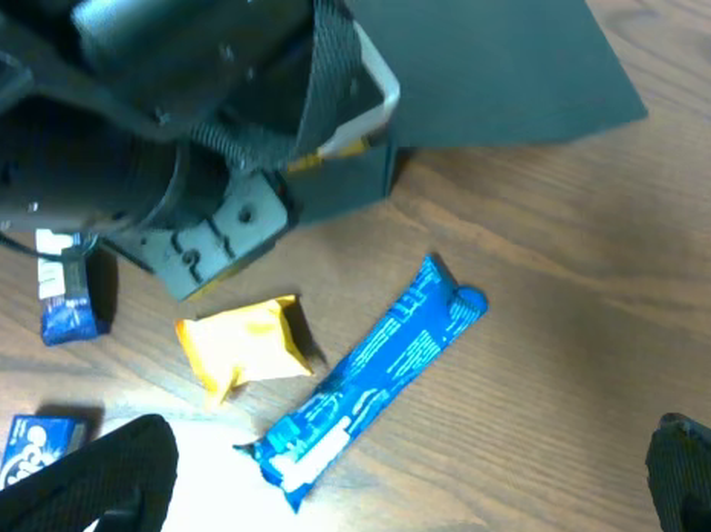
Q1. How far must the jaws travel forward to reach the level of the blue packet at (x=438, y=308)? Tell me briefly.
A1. Still 218mm.

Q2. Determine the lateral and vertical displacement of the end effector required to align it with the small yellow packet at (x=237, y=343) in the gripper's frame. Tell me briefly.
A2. It's 110mm to the left and 105mm down.

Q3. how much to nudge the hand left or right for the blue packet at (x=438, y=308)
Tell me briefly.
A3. About 20mm to the right.

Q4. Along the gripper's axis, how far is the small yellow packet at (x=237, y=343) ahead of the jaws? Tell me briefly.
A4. Still 202mm.

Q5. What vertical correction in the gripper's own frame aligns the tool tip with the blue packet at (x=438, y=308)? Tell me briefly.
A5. It's 86mm down in the gripper's frame.

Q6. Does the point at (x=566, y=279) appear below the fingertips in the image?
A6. No.

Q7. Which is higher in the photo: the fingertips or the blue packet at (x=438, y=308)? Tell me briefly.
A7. In the photo, the blue packet at (x=438, y=308) appears higher than the fingertips.

